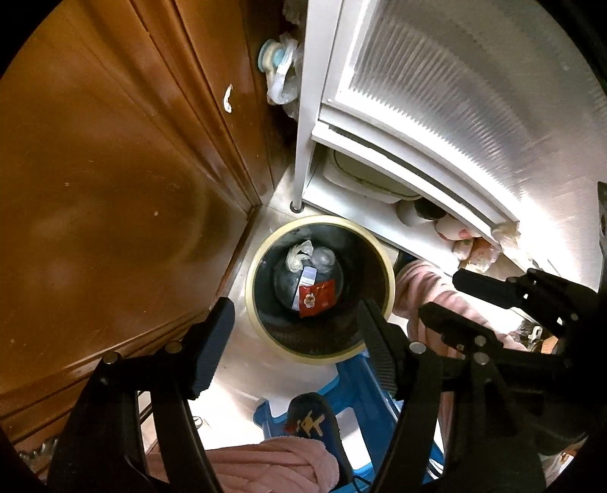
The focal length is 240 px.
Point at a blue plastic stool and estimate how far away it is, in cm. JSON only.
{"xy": [355, 387], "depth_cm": 40.1}
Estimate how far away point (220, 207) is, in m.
0.28
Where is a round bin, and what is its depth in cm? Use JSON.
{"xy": [327, 338], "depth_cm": 41.4}
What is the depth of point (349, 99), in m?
0.17
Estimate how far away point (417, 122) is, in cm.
15.5
